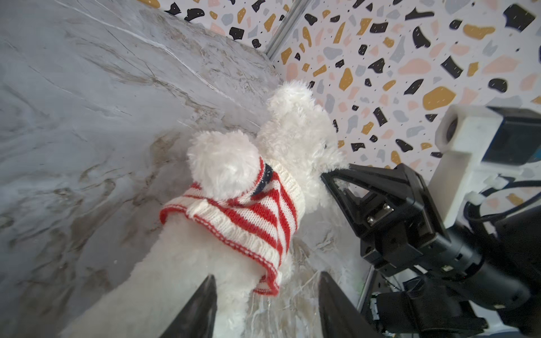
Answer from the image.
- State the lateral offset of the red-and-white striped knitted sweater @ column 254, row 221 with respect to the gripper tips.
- 0.8 cm to the left
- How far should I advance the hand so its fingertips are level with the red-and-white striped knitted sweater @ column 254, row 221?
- 4.9 cm
